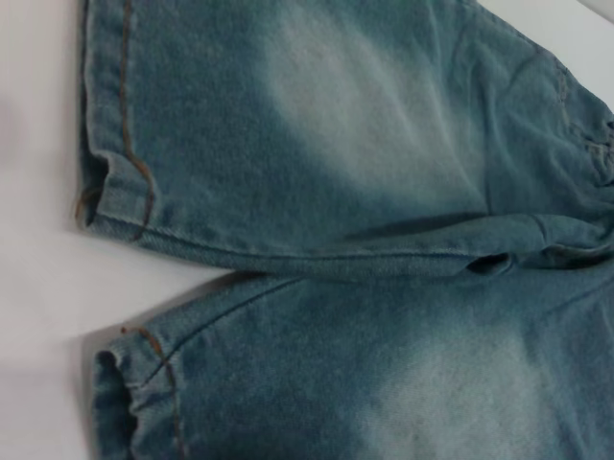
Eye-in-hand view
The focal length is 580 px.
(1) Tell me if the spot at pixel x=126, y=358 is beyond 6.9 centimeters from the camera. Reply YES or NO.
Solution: YES
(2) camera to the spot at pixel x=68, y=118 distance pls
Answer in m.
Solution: It's 0.193 meters away.
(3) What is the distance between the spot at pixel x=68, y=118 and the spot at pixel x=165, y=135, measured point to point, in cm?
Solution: It comes to 3.3 centimeters.
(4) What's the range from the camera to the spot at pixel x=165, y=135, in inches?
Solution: Close to 8.4 inches.
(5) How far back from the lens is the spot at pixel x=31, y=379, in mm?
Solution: 164 millimeters or so.
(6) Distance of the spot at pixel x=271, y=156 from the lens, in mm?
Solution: Approximately 247 millimeters.
